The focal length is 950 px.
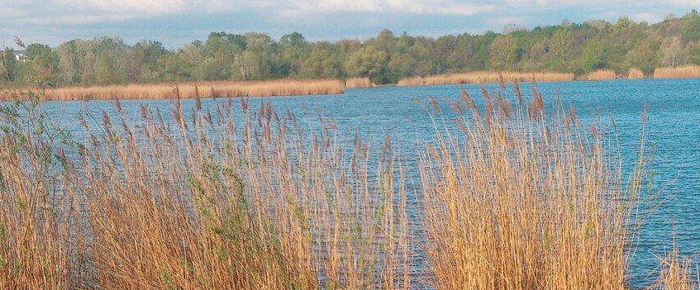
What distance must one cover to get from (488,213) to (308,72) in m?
56.4

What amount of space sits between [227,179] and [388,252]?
1.37m

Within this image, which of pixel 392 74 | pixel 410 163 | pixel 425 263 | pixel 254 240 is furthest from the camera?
pixel 392 74

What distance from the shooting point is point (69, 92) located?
11.0 meters

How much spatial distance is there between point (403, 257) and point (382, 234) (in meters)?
0.72

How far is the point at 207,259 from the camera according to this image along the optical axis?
6.80m

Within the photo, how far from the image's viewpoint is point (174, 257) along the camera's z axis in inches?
270

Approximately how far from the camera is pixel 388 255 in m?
7.39

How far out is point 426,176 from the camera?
784 centimetres

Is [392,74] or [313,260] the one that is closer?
[313,260]

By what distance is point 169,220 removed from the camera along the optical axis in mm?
7103

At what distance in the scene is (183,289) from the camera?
675 centimetres

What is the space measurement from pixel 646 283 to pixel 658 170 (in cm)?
844

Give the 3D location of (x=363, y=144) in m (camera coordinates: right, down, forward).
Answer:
(0.12, -0.01, 9.20)

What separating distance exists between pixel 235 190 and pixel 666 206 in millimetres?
9591

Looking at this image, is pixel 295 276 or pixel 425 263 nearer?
pixel 295 276

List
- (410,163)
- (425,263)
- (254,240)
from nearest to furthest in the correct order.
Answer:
(254,240)
(425,263)
(410,163)

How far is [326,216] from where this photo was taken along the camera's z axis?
23.5ft

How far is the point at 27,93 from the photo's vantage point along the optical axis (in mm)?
7553

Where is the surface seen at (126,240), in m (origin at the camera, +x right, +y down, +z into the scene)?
(-1.71, 0.73, 7.15)

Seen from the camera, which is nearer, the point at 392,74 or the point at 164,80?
the point at 164,80

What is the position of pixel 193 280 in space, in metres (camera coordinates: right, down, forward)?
(-1.12, 0.97, 6.74)

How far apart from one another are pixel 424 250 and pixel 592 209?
1.44 metres
